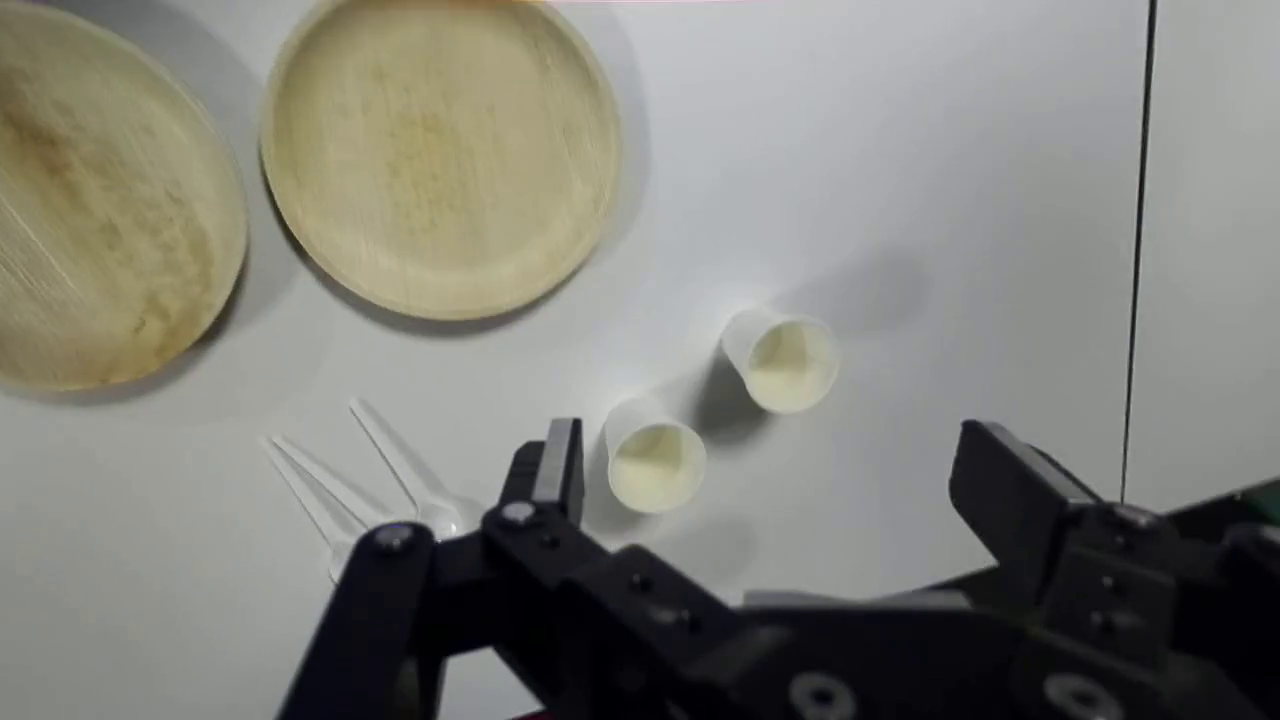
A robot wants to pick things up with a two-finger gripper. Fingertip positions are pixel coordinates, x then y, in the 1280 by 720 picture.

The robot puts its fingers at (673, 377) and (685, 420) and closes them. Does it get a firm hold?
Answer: No

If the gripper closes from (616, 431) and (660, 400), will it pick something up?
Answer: No

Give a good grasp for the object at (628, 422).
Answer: [[633, 395], [640, 438]]

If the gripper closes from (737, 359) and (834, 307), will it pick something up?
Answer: No

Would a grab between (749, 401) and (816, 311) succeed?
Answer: Yes

